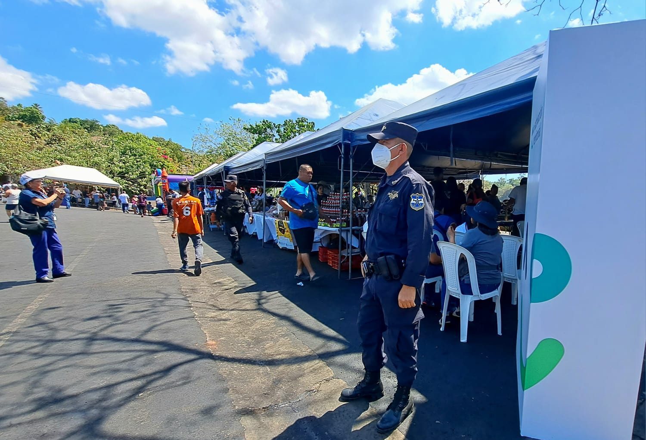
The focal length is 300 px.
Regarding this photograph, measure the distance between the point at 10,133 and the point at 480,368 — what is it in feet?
135

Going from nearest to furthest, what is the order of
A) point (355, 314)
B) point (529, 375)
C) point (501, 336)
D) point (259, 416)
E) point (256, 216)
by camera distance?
point (529, 375) → point (259, 416) → point (501, 336) → point (355, 314) → point (256, 216)

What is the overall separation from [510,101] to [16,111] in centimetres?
8754

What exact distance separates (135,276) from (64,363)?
2.93 m

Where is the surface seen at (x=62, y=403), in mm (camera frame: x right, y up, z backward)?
(-1841, -1296, -2105)

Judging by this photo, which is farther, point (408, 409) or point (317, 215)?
point (317, 215)

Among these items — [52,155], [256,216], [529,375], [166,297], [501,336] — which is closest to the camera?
[529,375]

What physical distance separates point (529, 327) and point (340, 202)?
12.3 feet

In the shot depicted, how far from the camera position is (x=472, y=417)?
1.97 m

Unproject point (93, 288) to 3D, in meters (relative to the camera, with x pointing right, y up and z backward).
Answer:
(-3.56, -1.06, -4.62)

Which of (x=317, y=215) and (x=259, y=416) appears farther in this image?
(x=317, y=215)

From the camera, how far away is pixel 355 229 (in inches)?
211

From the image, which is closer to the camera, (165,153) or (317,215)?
(317,215)

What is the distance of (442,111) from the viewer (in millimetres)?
3402

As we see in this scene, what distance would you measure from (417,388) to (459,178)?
39.1 ft

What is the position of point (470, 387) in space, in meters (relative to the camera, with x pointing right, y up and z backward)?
(1.13, -1.28, -2.27)

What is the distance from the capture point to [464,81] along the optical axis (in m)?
4.29

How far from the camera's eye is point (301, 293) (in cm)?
441

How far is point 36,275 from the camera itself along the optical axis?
486 cm

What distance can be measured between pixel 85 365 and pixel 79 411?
66cm

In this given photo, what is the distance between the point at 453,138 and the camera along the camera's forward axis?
5.63 metres

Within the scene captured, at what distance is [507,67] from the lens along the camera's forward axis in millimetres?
3734

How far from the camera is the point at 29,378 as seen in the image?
2.39m
